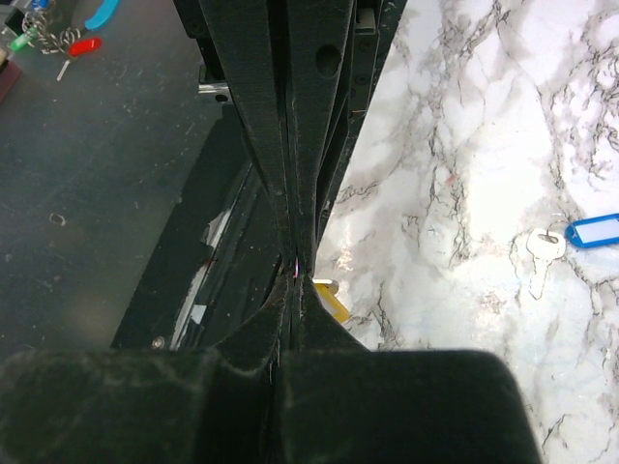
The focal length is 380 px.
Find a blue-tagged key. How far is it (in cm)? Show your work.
Location: (592, 231)
Edges: (590, 218), (596, 247)
Size in the image = √((596 - 590)² + (247 - 218)²) = 30 px
True size ≈ 2.2 cm
Depth = focal length · true size / size in the image = 380 · 2.2 / 30 = 27.9 cm
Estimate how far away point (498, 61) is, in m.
0.35
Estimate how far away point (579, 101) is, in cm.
31.8
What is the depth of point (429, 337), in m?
0.28
